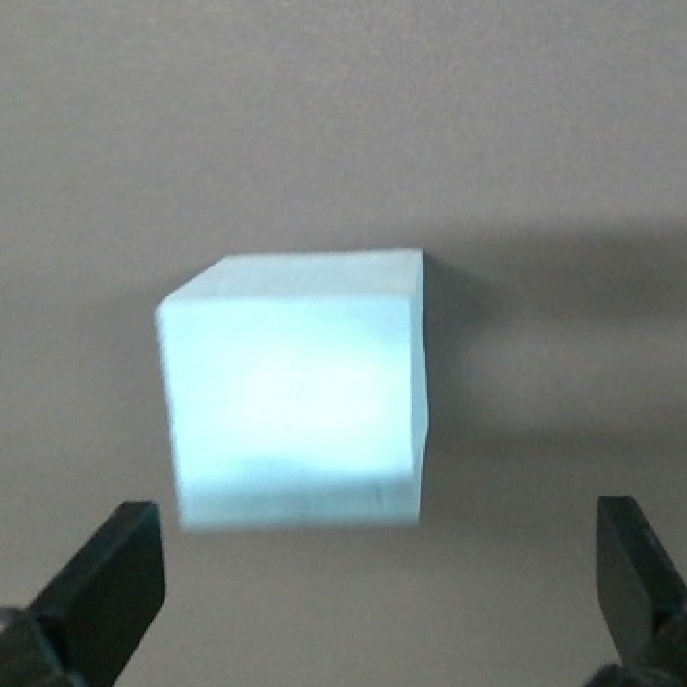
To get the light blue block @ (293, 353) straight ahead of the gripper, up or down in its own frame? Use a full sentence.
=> For pointing at the light blue block @ (293, 353), the required vertical shift in the end effector's frame is up.
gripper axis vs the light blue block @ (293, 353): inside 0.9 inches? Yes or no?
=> No
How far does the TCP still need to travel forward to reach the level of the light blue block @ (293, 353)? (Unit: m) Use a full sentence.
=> Along the tool axis, the light blue block @ (293, 353) sits beyond the tool tip by 0.012 meters.
